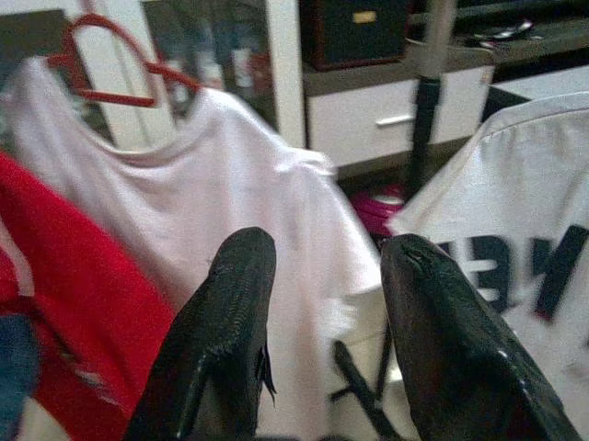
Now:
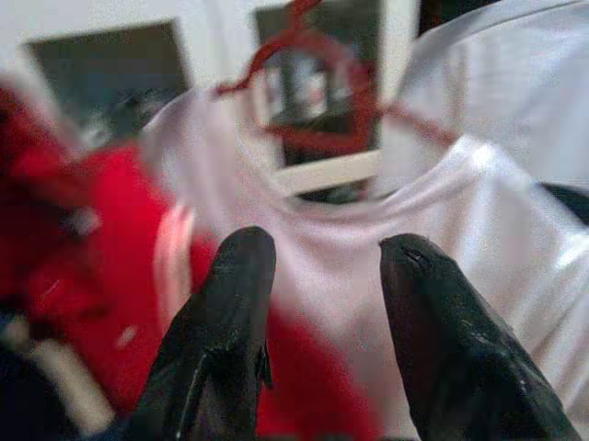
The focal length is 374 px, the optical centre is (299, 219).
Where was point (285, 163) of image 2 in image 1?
hidden
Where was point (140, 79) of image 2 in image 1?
hidden
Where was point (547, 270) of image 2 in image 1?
[274, 177]
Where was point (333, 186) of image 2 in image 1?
hidden
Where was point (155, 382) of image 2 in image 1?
on the gripper
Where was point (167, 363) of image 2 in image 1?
on the gripper
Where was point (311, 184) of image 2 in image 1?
hidden
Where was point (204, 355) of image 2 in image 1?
on the gripper
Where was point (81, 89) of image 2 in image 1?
out of view
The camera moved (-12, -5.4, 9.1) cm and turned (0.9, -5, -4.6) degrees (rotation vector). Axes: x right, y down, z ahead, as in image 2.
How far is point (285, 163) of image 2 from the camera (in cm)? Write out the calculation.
Same point in image 1: hidden, so can't triangulate
Estimated depth ≈ 87.8 cm
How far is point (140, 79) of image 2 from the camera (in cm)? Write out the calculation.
Same point in image 1: hidden, so can't triangulate
Estimated depth ≈ 80.3 cm
